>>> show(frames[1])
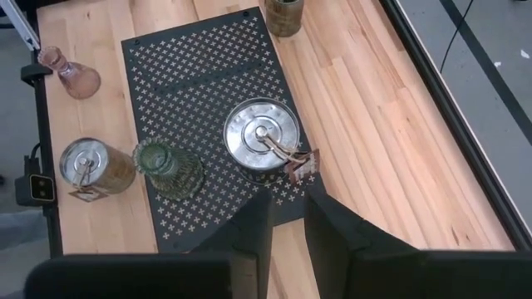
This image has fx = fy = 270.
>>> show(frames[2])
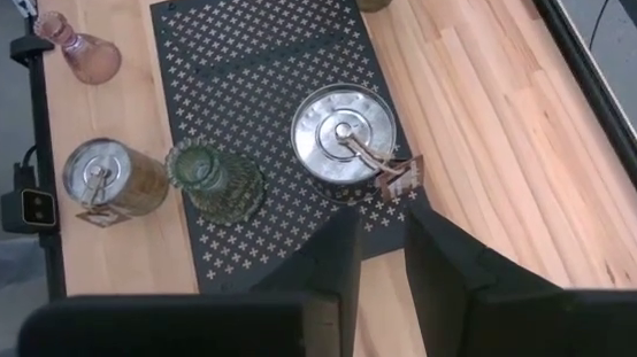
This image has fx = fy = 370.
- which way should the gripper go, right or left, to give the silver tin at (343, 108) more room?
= right
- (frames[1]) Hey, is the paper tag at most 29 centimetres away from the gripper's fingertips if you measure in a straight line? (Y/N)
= Y
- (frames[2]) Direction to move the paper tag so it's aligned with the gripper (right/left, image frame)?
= left
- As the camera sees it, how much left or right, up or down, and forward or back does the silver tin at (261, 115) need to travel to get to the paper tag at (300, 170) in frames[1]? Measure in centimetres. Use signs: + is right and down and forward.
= 4.0, 5.7, -0.3
